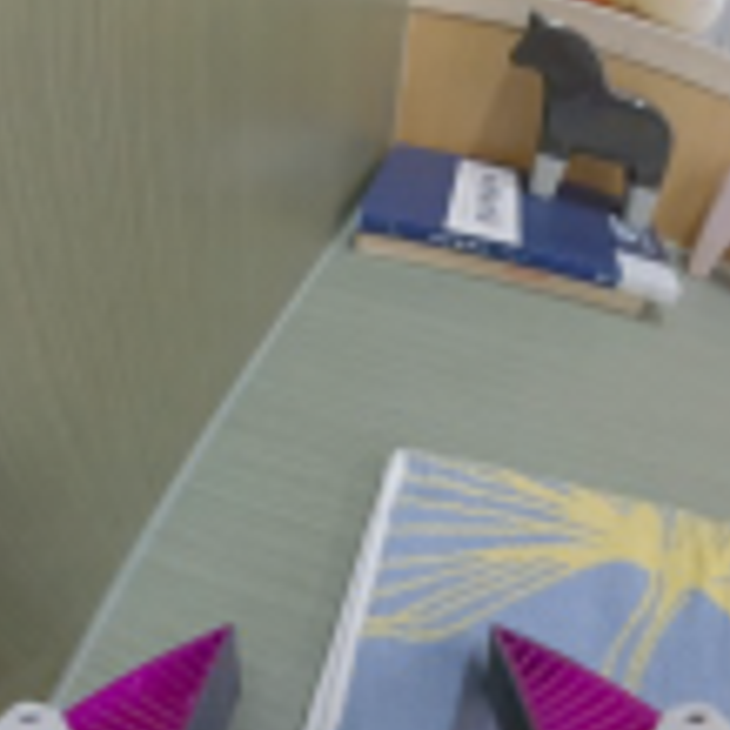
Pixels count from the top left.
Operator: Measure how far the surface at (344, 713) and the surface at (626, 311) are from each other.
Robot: 32.8 centimeters.
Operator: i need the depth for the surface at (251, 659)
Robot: 19.0 centimeters.
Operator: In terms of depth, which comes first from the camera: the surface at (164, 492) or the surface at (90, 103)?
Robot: The surface at (90, 103).
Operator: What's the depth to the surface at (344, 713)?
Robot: 16.8 centimeters.
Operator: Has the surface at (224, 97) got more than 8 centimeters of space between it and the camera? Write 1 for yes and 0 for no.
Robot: 1
